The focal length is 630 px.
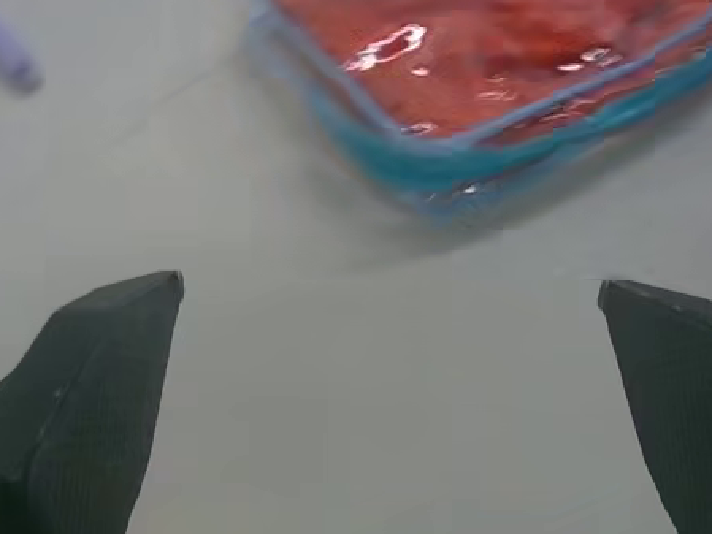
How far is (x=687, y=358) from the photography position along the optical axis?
0.077m

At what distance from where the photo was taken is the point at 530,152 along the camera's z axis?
0.225 meters

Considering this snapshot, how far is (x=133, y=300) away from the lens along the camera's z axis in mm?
82

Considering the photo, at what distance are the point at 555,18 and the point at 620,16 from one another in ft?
0.090

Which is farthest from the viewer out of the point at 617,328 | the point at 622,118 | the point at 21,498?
the point at 622,118

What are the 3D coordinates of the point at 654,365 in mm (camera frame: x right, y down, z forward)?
(41, 13, 86)

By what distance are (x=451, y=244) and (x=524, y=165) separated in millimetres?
40

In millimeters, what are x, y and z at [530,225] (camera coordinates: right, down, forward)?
(66, -16, 238)

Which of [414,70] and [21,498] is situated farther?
[414,70]

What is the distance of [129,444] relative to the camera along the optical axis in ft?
0.253

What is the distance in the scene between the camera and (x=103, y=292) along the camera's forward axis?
0.280ft

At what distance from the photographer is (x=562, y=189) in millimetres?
245

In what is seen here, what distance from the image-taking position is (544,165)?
0.241 meters

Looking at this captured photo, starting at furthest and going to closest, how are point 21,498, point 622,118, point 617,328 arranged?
point 622,118, point 617,328, point 21,498

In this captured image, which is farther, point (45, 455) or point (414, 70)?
point (414, 70)

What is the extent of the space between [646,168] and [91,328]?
231mm

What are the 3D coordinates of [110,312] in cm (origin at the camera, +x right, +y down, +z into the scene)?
(-2.9, 0.6, 7.5)

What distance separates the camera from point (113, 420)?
7.2 centimetres

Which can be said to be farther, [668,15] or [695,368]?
[668,15]

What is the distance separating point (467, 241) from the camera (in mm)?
238

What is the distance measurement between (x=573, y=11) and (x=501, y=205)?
0.095 metres
